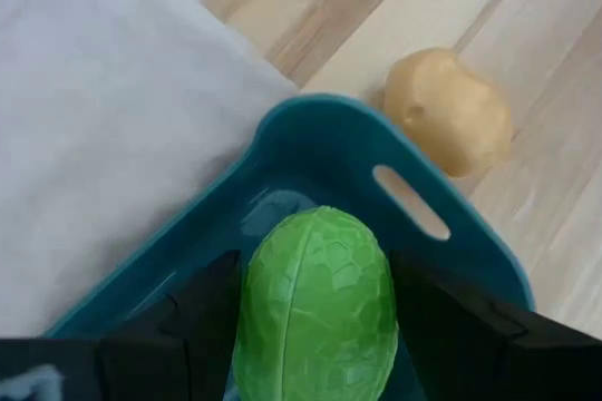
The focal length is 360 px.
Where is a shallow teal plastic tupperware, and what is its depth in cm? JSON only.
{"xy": [327, 138], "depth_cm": 11.5}
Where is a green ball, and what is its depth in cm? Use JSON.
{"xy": [317, 333], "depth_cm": 8.1}
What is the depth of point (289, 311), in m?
0.080
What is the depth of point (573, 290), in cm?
17.0
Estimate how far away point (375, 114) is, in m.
0.099
